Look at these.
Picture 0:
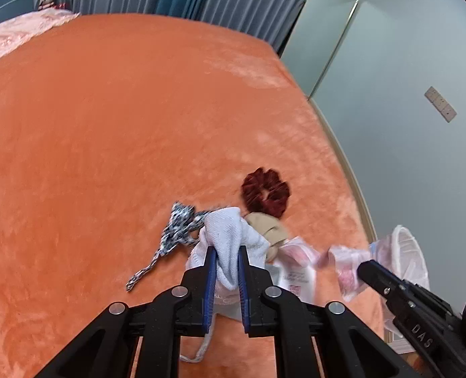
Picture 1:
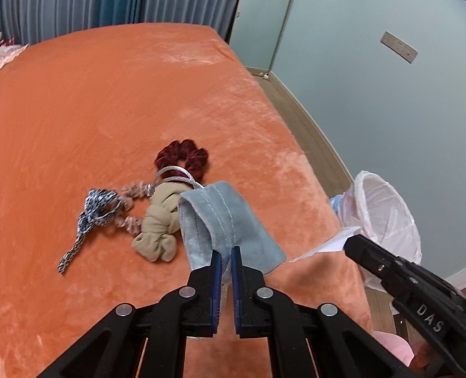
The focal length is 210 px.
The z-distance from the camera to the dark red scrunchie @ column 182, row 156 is 30 centimetres.
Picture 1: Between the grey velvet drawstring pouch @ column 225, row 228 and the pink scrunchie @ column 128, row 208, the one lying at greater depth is the pink scrunchie.
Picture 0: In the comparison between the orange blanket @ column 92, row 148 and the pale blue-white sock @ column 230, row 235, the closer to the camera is the pale blue-white sock.
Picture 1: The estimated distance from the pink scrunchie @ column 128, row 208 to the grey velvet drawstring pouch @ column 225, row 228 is 18 centimetres.
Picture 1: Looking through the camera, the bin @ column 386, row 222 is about 44 centimetres away.
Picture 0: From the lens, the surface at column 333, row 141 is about 154 centimetres away.
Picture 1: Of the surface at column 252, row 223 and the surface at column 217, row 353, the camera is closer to the surface at column 252, row 223.
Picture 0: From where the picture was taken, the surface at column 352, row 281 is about 15 centimetres away.
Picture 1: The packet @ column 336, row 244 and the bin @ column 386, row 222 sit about 44 centimetres from each other.
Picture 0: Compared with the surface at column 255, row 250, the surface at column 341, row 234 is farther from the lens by 20 centimetres.
